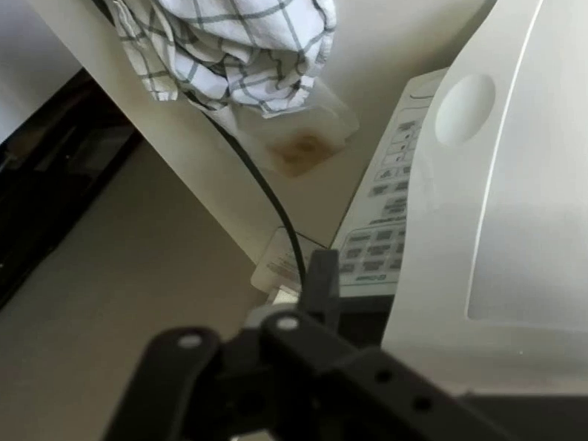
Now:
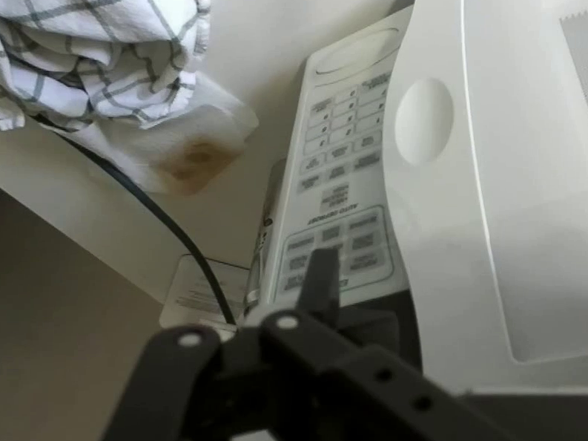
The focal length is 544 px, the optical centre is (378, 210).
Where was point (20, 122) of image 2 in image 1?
[174, 96]
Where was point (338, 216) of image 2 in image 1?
[393, 222]
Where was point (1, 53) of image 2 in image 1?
[170, 42]
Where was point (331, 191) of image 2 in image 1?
[393, 200]
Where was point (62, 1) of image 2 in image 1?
[221, 11]
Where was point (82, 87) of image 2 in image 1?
[225, 75]
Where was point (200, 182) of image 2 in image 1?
[304, 168]
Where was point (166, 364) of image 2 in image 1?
on the gripper
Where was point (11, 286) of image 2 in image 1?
[141, 223]
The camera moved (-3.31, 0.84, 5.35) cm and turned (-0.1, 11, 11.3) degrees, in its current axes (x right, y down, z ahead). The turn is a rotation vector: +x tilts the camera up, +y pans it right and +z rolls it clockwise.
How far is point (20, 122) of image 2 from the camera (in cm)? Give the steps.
Same point in image 1: (174, 96)
Lens distortion: small
Corrected for the turn = (174, 96) rotated by (0.1, -11, -11.3) degrees = (23, 141)
Disparity in y = 141 - 122 = 19 px
Pixels from centre = 141 - 210 = -69 px
Depth = (focal length · move down - pixels from centre · move ahead) / disparity = (544 · 0.84 - (-69) · 5.35) / 19 = (456.96 - (-369.15)) / 19 = 826.11 / 19 = 43.5 cm
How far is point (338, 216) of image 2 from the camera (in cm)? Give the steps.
Same point in image 1: (393, 222)
Lens distortion: small
Corrected for the turn = (393, 222) rotated by (0.1, -11, -11.3) degrees = (290, 228)
Disparity in x = 290 - 338 = -48 px
Pixels from centre = 290 - 378 = -88 px
Depth = (focal length · move right - pixels from centre · move ahead) / disparity = (544 · (-3.31) - (-88) · 5.35) / (-48) = (-1800.64 - (-470.8)) / (-48) = -1329.84 / (-48) = 27.7 cm
